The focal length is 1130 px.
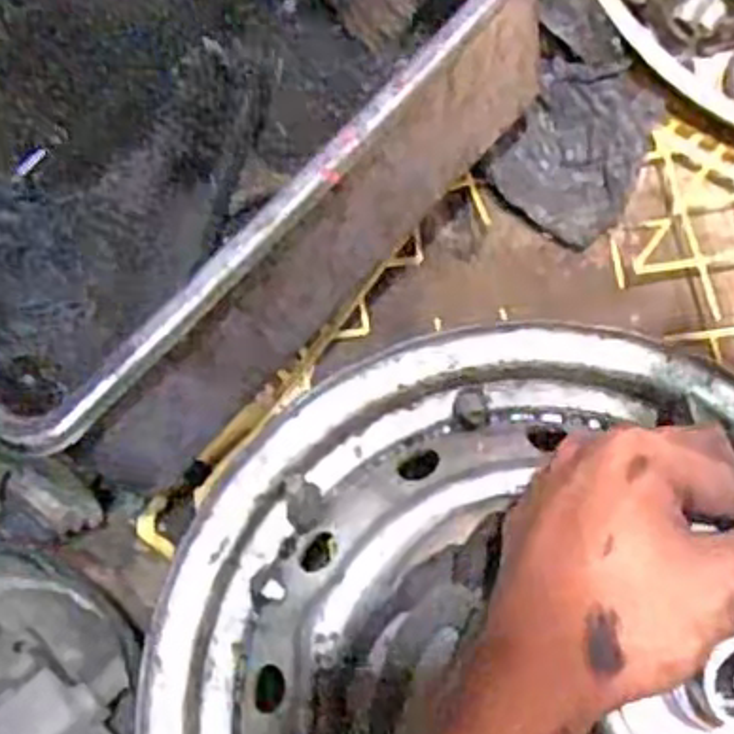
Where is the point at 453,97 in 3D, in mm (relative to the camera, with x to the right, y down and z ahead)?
(46, -145, 607)

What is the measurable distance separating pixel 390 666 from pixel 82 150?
0.398 m

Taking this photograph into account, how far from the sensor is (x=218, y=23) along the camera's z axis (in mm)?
728

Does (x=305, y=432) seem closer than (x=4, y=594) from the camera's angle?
Yes

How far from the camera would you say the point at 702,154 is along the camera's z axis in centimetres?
73.4

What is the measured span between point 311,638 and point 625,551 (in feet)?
0.720

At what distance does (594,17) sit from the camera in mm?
725

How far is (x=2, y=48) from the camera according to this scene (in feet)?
2.317

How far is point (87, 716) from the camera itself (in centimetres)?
60.3

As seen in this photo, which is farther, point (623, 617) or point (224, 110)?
point (224, 110)

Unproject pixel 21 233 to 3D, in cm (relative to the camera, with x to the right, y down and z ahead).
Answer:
(-20.8, -8.1, 69.9)

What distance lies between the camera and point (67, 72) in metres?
0.720

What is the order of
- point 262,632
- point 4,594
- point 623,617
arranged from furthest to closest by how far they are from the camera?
1. point 4,594
2. point 262,632
3. point 623,617

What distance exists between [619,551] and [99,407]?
0.261 meters

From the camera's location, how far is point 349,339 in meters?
0.725

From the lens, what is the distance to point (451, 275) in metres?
0.739

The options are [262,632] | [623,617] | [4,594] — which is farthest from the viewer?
[4,594]

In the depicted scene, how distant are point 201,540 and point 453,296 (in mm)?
271

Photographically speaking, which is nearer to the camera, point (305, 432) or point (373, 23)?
point (305, 432)

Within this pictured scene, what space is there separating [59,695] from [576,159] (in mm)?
444

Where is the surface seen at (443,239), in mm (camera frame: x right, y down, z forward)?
(51, -84, 745)

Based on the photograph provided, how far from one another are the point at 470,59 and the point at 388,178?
0.253 ft

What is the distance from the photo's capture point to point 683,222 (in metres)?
0.717
